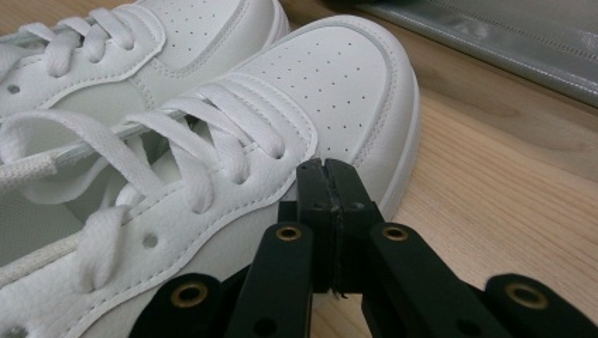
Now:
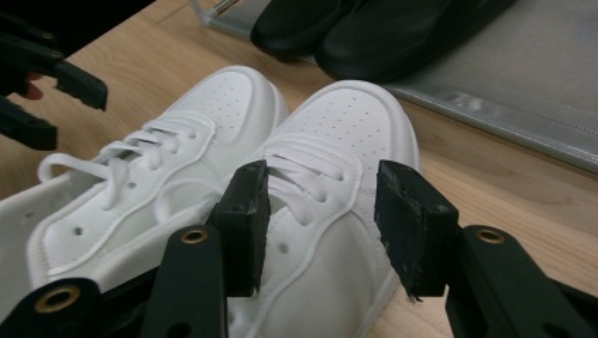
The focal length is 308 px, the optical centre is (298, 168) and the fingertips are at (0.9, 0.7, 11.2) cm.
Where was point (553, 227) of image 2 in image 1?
[560, 176]
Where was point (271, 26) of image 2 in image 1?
out of view
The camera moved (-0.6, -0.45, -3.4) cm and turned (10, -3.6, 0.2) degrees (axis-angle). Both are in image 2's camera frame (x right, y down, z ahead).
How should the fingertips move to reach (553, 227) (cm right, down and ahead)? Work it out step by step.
In image 1: (560, 176)
Lens distortion: small
With the camera's turn undone = (560, 176) rotated by (-10, 3.6, -0.2) degrees = (601, 232)
Disparity in x = 601 - 553 = 48 px
Pixels from centre = 601 - 298 = 303 px
Depth = (focal length * move right - pixels from centre * move ahead) / disparity = (308 * (-0.6) - 303 * (-3.4)) / 48 = (-184.8 - (-1030.2)) / 48 = 845.4 / 48 = 17.6 cm
Right of the camera: about 14.8 cm
Down from the camera: about 3.4 cm
Offset = (right, down, depth) - fingertips = (14.8, 3.4, 17.6) - (0.9, 0.7, 11.2) = (13.9, 2.7, 6.4) cm
Between the fingers? no
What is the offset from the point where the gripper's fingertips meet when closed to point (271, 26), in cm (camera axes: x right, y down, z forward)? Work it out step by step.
In image 1: out of view, so can't triangulate
Estimated depth: about 29.8 cm
Right of the camera: about -2.6 cm
Down from the camera: about -13.9 cm
Offset = (right, down, depth) - fingertips = (-2.6, -13.9, 29.8) - (0.9, 0.7, 11.2) = (-3.5, -14.6, 18.6) cm
Between the fingers? no
